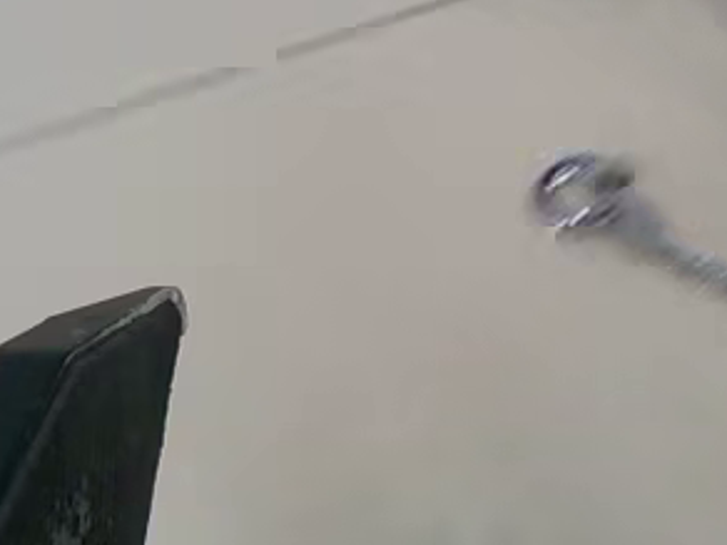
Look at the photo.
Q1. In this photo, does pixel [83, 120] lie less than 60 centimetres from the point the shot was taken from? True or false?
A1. True

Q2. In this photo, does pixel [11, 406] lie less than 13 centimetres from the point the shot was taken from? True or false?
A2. True

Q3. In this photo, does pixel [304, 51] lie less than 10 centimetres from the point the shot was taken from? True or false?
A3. False

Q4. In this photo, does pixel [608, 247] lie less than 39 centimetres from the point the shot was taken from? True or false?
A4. True

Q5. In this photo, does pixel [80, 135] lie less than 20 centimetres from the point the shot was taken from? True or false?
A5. False

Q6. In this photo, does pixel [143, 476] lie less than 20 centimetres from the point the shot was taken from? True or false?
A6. True

